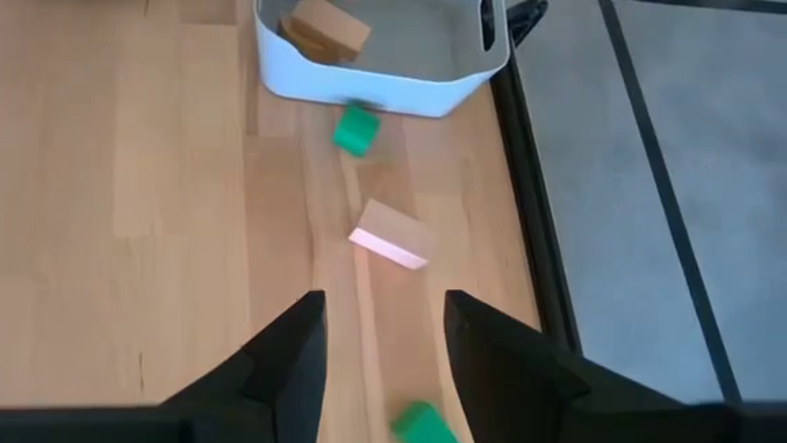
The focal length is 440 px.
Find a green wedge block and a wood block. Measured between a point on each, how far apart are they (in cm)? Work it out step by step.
Green wedge block: at (420, 428), depth ≈ 31.0 cm
Wood block: at (389, 233), depth ≈ 33.5 cm
Offset across the image ≈ 14.1 cm
Depth offset = 33.5 - 31.0 = 2.5 cm
Distance = √(offset across the image² + depth offset²) = √(14.1² + 2.5²) = 14.3 cm
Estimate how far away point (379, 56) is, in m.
0.408
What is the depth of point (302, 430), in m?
0.076
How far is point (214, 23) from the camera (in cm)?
38.2
